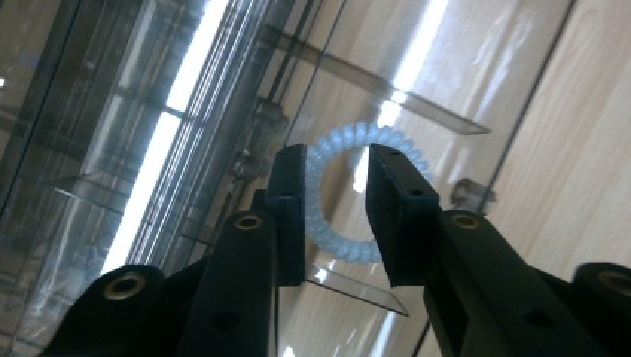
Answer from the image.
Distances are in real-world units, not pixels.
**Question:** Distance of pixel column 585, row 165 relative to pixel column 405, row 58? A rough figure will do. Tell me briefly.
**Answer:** Just about 134 millimeters.

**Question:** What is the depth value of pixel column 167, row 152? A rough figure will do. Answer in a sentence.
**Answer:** It's roughly 190 millimeters from the lens.

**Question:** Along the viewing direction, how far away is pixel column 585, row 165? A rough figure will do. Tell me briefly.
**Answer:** Roughly 203 millimeters.

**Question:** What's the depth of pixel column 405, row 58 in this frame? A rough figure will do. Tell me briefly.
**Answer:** 193 millimeters.

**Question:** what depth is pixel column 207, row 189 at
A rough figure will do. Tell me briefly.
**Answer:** Maybe 193 millimeters.

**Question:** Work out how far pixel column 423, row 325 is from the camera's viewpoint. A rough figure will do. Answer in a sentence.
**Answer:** Its depth is about 207 millimeters.

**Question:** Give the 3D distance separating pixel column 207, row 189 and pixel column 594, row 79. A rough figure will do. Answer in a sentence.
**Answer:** I get 246 millimeters.

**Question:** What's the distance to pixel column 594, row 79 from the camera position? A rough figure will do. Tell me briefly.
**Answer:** Roughly 198 millimeters from the viewpoint.

